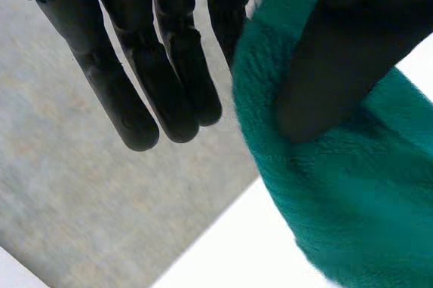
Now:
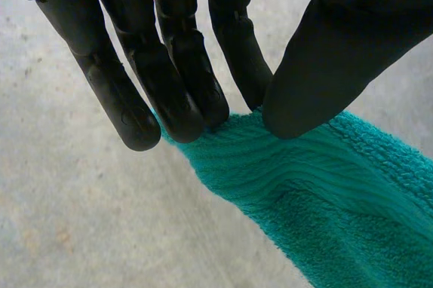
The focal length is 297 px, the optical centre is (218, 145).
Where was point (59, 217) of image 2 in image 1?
[66, 85]
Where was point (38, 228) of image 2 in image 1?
[51, 99]
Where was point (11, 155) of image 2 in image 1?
out of view
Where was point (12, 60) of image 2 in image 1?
out of view
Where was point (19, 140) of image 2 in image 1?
out of view
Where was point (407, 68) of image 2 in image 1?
out of view
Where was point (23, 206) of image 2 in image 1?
[30, 83]
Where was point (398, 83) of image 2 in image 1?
out of view
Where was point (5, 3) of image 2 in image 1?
out of view
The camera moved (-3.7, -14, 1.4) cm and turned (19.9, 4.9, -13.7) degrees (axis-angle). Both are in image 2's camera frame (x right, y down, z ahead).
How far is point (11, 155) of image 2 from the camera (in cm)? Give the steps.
In image 1: out of view, so can't triangulate
Depth by eye ≈ 60.9 cm
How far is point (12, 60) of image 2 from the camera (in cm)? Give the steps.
In image 1: out of view, so can't triangulate
Depth by eye ≈ 65.2 cm
